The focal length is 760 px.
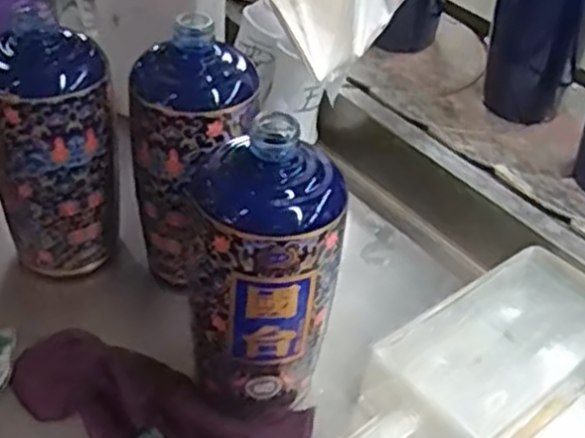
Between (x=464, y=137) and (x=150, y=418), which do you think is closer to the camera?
(x=150, y=418)

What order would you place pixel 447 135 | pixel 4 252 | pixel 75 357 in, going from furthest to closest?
pixel 447 135
pixel 4 252
pixel 75 357

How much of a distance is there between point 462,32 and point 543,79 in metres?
0.169

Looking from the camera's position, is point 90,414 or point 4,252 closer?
point 90,414

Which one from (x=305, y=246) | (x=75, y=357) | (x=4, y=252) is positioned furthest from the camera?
(x=4, y=252)

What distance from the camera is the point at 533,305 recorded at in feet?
1.632

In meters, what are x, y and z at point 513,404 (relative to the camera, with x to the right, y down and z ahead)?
(0.128, 0.107, 0.439)

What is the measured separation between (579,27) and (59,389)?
50.9 cm

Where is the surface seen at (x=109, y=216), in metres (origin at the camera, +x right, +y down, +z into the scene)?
(-0.130, -0.002, 0.542)

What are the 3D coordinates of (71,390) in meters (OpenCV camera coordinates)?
(-0.133, 0.103, 0.458)

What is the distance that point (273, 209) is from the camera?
1.267 feet

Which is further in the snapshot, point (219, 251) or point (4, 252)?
point (4, 252)

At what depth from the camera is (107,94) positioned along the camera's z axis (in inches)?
19.23

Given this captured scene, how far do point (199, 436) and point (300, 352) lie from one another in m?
0.075

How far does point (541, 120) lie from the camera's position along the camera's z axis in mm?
709

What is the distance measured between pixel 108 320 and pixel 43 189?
103mm

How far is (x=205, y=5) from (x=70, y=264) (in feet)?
0.790

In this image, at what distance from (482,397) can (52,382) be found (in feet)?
0.835

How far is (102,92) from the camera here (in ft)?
1.587

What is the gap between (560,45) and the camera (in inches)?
26.05

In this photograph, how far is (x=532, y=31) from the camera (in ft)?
2.177

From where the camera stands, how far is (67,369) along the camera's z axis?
0.463 m

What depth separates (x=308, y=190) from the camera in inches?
15.22
